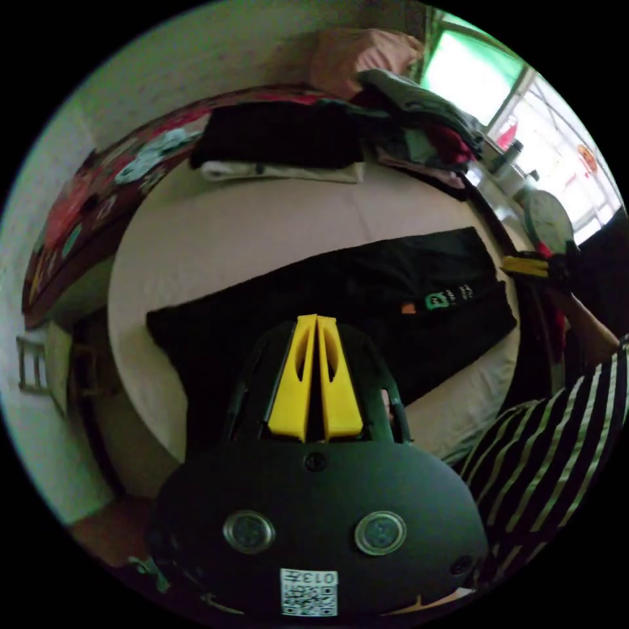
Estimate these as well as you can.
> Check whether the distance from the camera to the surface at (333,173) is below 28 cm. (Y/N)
N.
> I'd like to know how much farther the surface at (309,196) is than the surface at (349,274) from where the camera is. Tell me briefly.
Roughly 6.0 cm farther from the camera.
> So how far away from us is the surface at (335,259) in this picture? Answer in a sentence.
The surface at (335,259) sits about 31.5 cm away.
